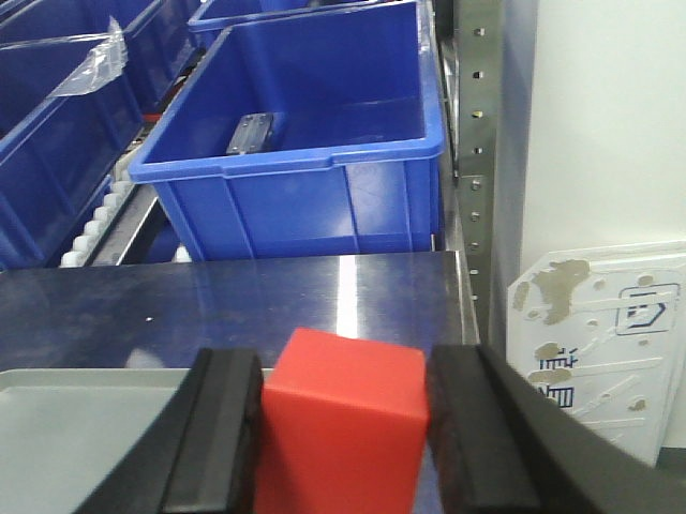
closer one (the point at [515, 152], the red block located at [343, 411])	the red block located at [343, 411]
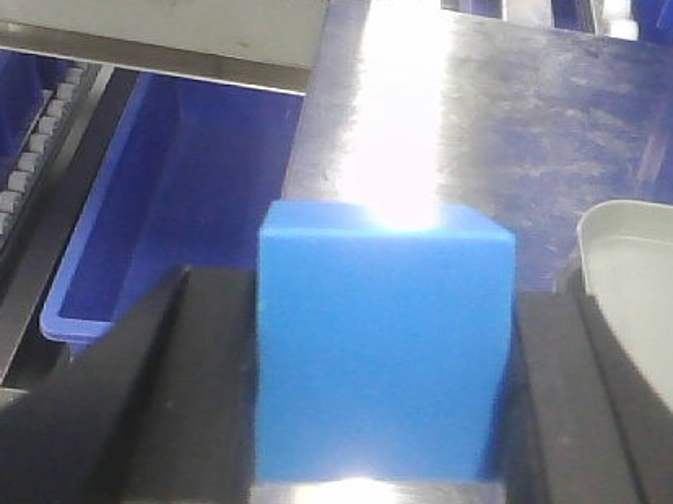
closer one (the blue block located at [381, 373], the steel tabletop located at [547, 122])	the blue block
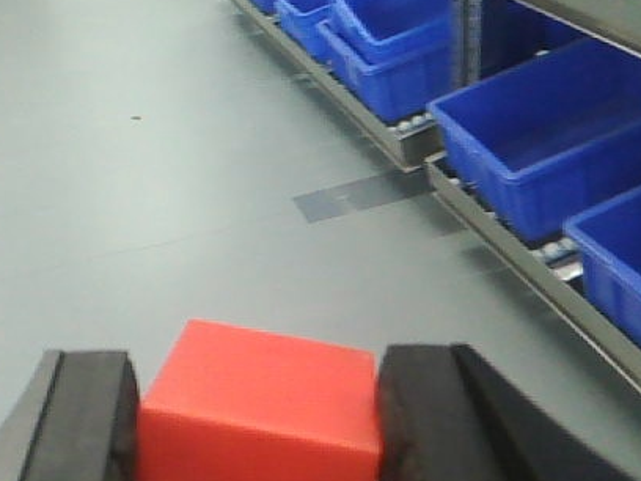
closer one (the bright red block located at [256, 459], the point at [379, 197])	the bright red block located at [256, 459]
